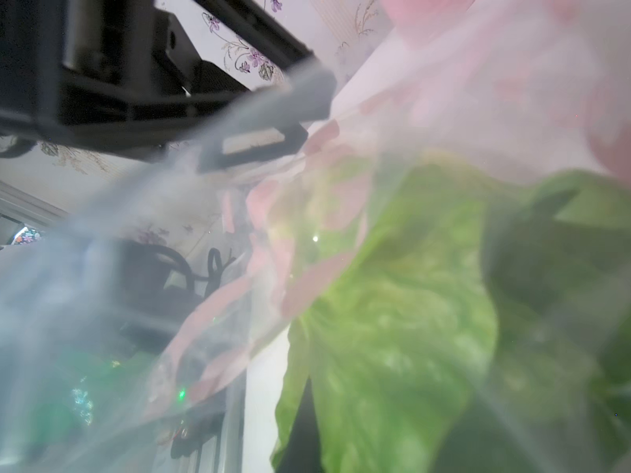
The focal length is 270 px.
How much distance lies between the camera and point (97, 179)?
514 mm

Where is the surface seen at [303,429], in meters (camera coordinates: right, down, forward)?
(-0.003, 0.046, 0.069)

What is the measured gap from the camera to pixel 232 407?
8.90 inches

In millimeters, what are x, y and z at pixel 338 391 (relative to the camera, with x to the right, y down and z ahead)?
(11, 65, 119)

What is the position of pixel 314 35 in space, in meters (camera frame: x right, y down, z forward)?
(0.000, -0.313, 0.440)

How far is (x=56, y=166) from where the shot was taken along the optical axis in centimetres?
49.3

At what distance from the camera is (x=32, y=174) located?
49.6 centimetres

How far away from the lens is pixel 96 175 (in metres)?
0.510

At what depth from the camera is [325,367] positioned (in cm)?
13.6

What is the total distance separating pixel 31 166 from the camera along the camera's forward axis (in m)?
0.488

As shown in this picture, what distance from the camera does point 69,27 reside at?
0.210ft

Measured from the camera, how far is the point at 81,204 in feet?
1.750
